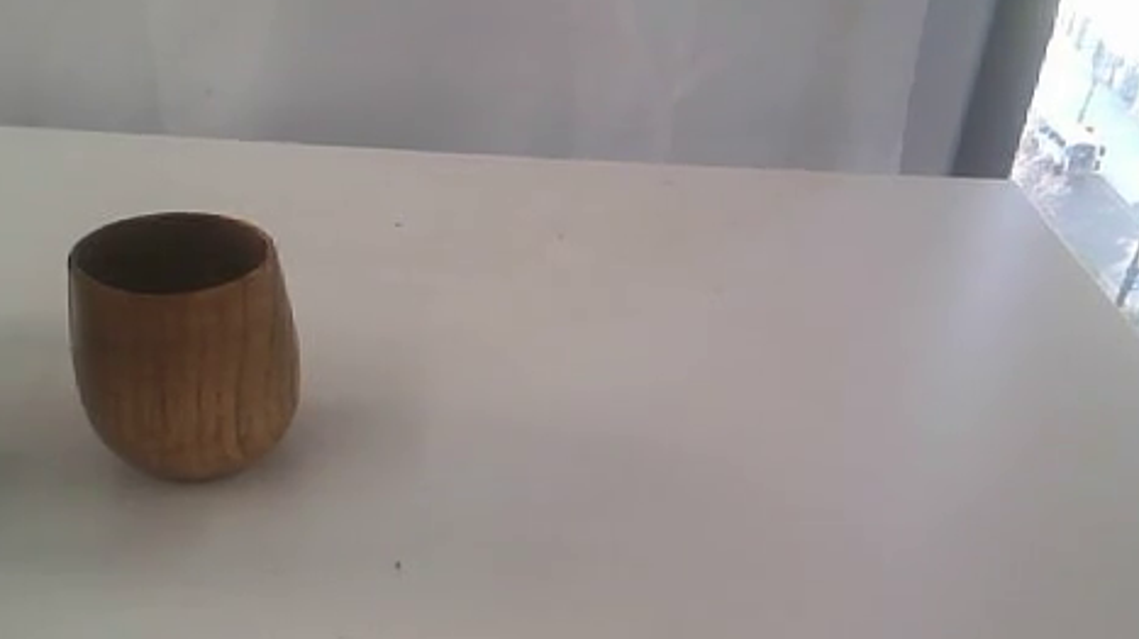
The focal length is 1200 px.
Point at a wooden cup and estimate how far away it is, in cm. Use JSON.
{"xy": [181, 315], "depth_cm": 41.4}
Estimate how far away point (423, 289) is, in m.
0.599
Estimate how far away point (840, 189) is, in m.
0.737
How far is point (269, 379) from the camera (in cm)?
44.9
